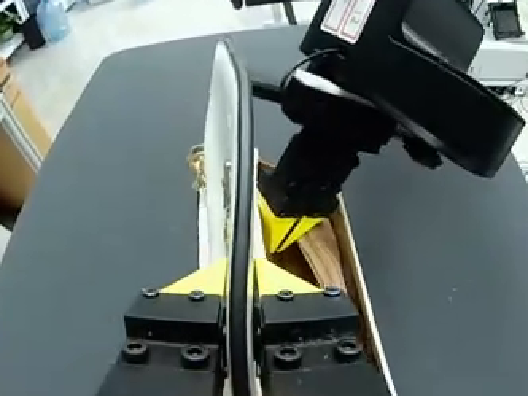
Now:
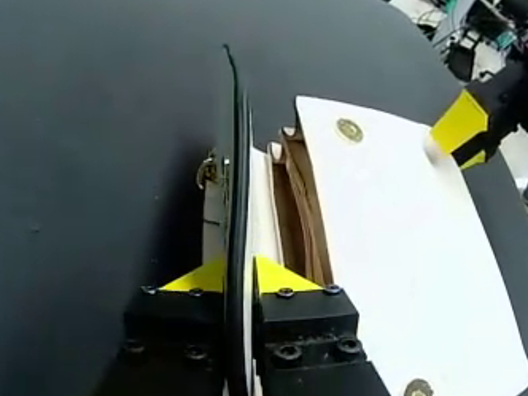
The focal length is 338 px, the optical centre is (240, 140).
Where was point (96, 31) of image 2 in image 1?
[146, 174]
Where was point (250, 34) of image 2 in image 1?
[262, 135]
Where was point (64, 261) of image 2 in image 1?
hidden
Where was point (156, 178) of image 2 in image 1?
hidden
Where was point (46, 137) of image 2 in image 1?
[133, 270]
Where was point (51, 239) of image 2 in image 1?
hidden
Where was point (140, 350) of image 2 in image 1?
on the gripper
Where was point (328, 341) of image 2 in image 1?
on the gripper
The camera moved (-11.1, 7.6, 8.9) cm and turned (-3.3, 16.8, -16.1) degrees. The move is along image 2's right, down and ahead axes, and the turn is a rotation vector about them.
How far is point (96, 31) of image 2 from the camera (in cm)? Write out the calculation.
Match in image 1: (146, 174)
Lens distortion: too large to triangulate
Depth by eye: about 29.7 cm
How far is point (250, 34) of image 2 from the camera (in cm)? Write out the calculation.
Match in image 1: (262, 135)
Lens distortion: small
Corrected for the turn = (262, 135) rotated by (3.3, -16.8, 16.1) degrees = (166, 108)
Shift in x = 166 - 250 = -84 px
Pixels from centre = 166 - 240 = -74 px
Depth = (focal length * move right - pixels from centre * move ahead) / shift = (338 * (-11.1) - (-74) * 8.9) / (-84) = (-3751.8 - (-658.6)) / (-84) = -3093.2 / (-84) = 36.8 cm
